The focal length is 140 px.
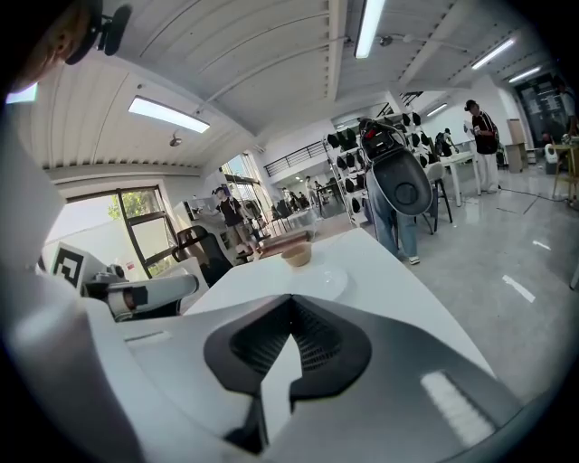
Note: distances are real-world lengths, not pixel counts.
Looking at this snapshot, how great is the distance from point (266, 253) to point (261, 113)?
2.993 metres

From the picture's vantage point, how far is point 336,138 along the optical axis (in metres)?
2.052

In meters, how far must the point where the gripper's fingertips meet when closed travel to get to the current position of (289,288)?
0.262

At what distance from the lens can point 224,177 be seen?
431.5 cm

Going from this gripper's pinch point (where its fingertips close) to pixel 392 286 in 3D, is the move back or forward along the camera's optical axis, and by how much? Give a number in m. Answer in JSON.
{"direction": "forward", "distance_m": 0.103}

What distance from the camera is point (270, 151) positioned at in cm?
476.4

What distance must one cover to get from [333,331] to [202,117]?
2.920 meters

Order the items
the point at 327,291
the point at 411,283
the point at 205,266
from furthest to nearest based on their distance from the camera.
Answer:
the point at 205,266, the point at 327,291, the point at 411,283

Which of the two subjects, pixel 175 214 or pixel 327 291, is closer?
pixel 327 291

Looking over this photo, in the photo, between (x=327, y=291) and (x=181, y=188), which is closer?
(x=327, y=291)

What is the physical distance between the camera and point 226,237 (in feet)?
10.353

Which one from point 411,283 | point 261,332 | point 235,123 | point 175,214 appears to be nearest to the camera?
point 261,332

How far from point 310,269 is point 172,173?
146.93 inches

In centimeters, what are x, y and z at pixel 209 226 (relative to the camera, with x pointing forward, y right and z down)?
(275.5, -182.9, -1.9)

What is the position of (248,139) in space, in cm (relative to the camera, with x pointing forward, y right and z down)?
(283.9, -103.9, -208.2)

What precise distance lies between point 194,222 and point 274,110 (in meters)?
2.828

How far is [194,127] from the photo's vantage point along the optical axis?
146.1 centimetres

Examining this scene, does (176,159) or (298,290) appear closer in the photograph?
(298,290)

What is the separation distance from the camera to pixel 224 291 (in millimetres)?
465

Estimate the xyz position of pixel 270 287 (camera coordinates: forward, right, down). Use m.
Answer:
(0.393, -0.067, 0.182)

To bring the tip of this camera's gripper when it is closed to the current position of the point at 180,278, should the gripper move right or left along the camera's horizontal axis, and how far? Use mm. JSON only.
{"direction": "left", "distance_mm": 124}

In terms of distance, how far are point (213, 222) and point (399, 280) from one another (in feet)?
11.096

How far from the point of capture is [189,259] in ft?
2.761

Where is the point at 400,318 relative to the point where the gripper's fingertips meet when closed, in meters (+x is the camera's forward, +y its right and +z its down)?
(0.038, 0.163, 0.079)

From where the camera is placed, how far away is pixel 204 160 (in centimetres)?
304.5

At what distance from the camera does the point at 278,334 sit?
0.290 feet

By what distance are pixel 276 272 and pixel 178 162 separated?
3731 mm
